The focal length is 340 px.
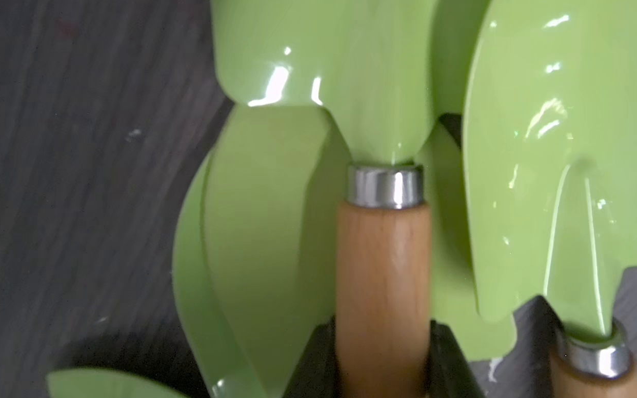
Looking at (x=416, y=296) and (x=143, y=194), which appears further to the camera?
(x=143, y=194)

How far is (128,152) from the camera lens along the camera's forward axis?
0.319 feet

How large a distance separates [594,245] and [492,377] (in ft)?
0.195

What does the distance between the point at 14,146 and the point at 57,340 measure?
0.196 feet

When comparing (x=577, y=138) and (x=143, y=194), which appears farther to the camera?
(x=143, y=194)

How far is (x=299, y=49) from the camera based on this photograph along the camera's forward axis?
0.069 m

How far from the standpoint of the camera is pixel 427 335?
0.074 m

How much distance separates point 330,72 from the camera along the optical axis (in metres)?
0.070

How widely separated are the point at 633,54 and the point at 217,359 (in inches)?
4.82

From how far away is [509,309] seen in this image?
83 millimetres

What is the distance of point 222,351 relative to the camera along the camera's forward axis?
3.99 inches

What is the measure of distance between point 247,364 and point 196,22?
0.273ft

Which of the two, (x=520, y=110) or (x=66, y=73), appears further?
(x=66, y=73)

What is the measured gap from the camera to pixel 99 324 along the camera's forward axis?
0.405ft

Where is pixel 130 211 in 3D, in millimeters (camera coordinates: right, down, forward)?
(-50, 2, 105)

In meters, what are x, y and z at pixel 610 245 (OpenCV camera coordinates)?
(0.074, 0.011, 0.078)

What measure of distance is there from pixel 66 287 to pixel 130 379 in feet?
0.105

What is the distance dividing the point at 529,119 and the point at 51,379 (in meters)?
0.157

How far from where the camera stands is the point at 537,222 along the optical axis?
7.6cm

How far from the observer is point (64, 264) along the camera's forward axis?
11.5 centimetres

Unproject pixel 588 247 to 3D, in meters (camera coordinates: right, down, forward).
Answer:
(0.066, 0.011, 0.076)
